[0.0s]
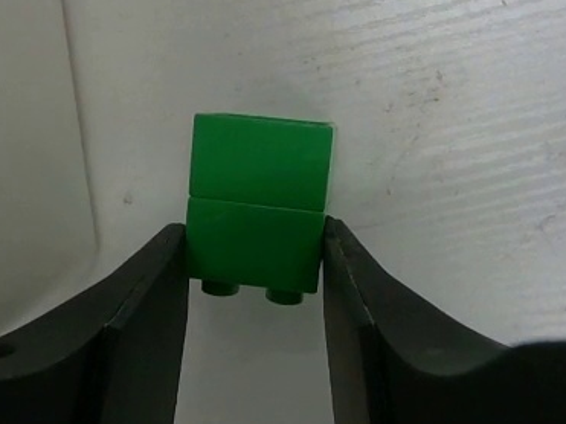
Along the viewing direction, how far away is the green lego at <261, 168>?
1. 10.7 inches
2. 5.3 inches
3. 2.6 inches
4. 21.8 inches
2
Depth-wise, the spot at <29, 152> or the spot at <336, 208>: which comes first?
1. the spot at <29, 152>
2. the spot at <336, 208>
1
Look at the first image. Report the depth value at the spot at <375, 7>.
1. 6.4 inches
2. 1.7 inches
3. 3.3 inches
1
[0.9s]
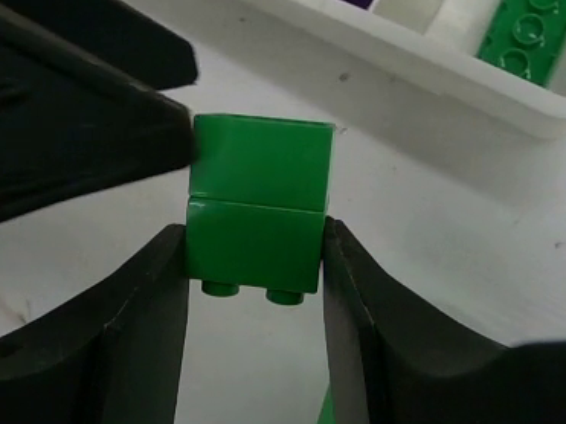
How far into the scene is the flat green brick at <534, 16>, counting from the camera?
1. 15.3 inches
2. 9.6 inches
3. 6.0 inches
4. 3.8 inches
2
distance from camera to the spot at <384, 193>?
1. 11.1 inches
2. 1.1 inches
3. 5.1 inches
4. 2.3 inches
1
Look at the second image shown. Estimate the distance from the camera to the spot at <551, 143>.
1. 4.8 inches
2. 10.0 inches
2
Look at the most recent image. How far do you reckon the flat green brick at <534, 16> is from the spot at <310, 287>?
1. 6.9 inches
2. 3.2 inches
1
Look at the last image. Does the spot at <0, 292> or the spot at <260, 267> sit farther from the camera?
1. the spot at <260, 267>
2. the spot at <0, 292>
2
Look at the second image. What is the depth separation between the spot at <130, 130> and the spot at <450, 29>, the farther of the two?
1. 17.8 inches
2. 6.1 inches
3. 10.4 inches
2
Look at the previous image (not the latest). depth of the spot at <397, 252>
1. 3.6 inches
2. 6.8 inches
2
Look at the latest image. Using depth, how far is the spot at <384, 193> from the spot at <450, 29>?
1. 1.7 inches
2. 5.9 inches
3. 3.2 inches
3
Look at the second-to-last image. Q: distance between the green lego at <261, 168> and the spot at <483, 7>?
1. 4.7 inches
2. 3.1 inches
2
